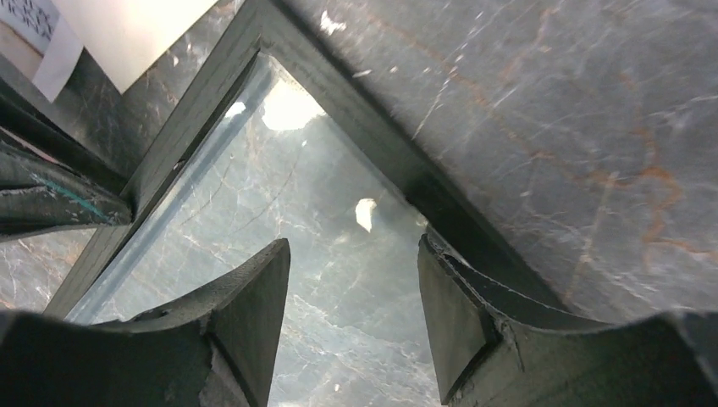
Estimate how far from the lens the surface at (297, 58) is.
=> Maybe 15.0 cm.
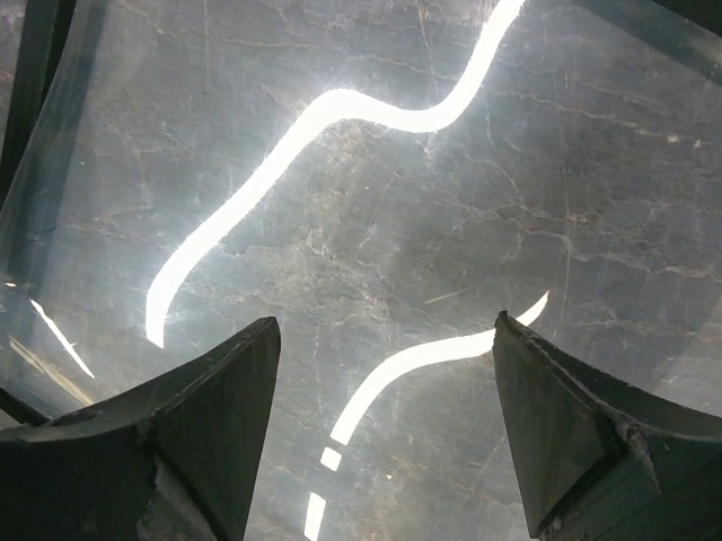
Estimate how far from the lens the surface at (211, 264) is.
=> Maybe 22.1 cm.
